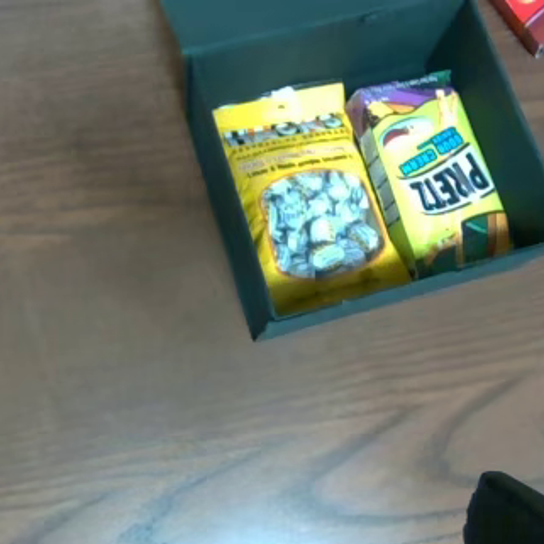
Along the approach axis only, how far from the fingertips to the yellow snack packet near <329, 256>? [centimeters] Number only. 28.0
Relative to my gripper, is the yellow snack packet near <329, 256> on the left or the right? right
